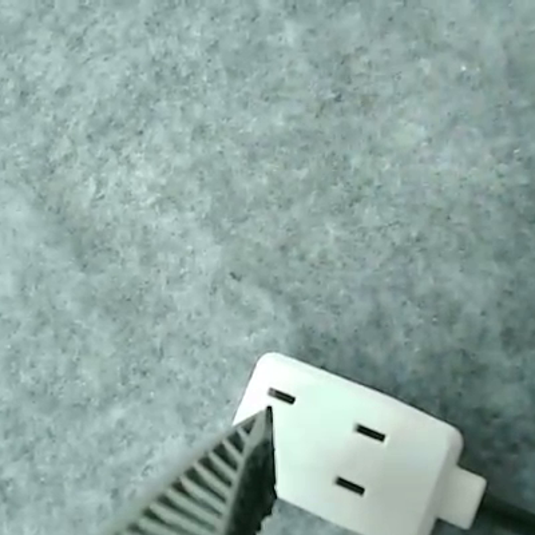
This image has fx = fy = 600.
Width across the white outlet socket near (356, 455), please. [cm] 2.9
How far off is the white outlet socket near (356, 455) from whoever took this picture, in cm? 12.9
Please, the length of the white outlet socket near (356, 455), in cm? 5.7
